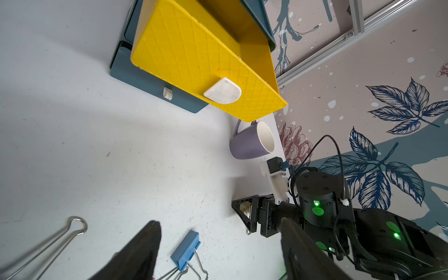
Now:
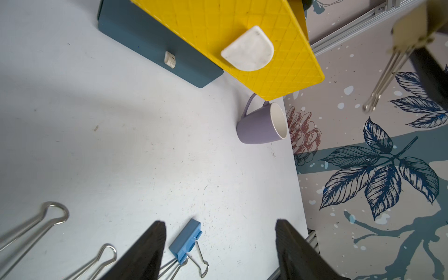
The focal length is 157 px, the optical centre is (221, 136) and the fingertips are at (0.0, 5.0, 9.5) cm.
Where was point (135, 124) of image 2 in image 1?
[139, 149]
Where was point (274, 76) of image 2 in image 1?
[248, 105]
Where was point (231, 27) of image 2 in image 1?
[209, 77]
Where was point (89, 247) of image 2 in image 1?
[103, 256]
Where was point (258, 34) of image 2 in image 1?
[227, 82]
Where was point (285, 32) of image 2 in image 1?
[247, 77]
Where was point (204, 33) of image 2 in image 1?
[191, 82]
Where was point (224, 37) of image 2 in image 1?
[205, 83]
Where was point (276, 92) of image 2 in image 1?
[253, 116]
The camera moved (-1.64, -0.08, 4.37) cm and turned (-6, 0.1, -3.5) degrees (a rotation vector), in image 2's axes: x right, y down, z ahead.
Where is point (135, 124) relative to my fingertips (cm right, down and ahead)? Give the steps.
In image 1: (139, 149)
Lens distortion: small
With the camera's turn undone = (139, 149) rotated by (6, -0.1, 3.5) degrees = (139, 128)
Shift in x = 139 − 135 = 4 px, too small to triangulate
Depth by eye ≈ 22.9 cm
Right of the camera ≈ -12.5 cm
Down from the camera ≈ -1.6 cm
Offset = (right, down, depth) − fingertips = (-12.5, -1.6, 22.9) − (0.0, 5.0, 9.5) = (-12.5, -6.6, 13.4) cm
Between the fingers? no
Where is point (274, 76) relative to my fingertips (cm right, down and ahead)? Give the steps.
In image 1: (248, 105)
Lens distortion: small
With the camera's turn undone = (248, 105) rotated by (6, -0.1, 3.5) degrees = (251, 89)
Shift in x = 251 − 274 = -23 px
Pixels from centre = 251 − 221 = 30 px
Depth = (focal length × move right − pixels from centre × move ahead) / shift = (157 × (-1.64) − 30 × 4.37) / (-23) = (-257.48 − 131.1) / (-23) = -388.58 / (-23) = 16.9 cm
Right of the camera ≈ 5.7 cm
Down from the camera ≈ -6.0 cm
Offset = (right, down, depth) − fingertips = (5.7, -6.0, 16.9) − (0.0, 5.0, 9.5) = (5.7, -11.0, 7.4) cm
Between the fingers? no
